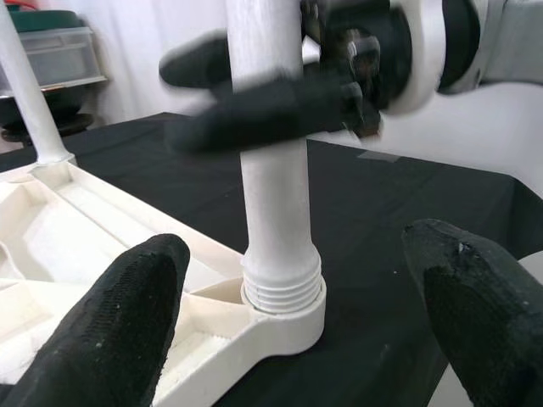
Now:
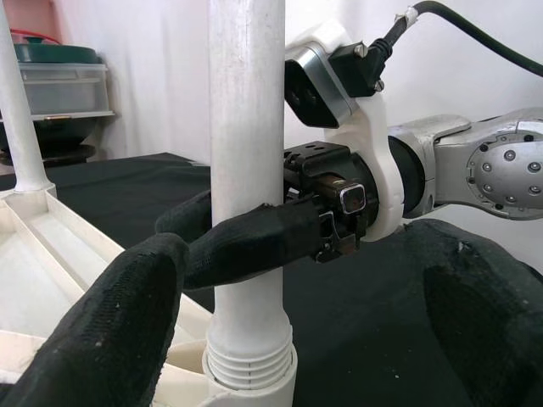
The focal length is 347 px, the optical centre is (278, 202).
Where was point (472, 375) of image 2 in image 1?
on the gripper
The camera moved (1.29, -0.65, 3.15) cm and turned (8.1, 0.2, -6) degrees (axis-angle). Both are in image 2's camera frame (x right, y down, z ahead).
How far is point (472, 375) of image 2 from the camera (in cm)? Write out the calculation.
Match in image 1: it moves with the camera, so can't triangulate
Depth by eye ≈ 7.0 cm
